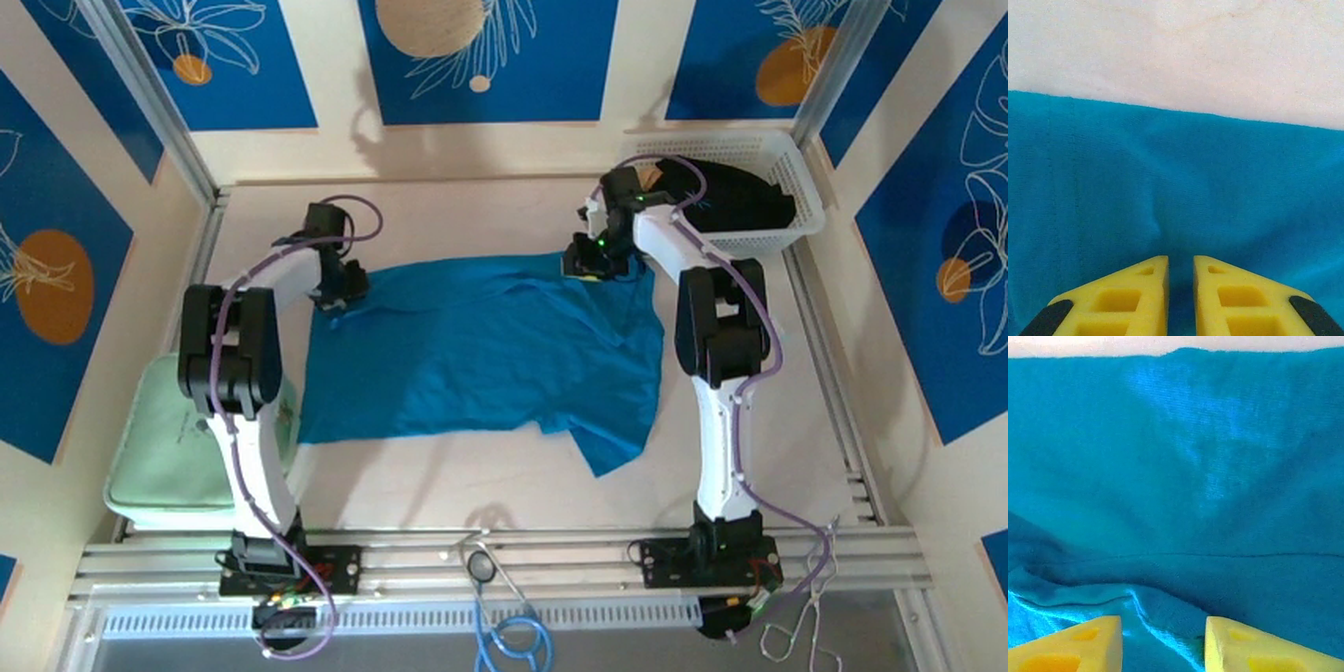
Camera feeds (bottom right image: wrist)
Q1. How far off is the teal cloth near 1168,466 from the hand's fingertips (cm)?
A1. 4.8 cm

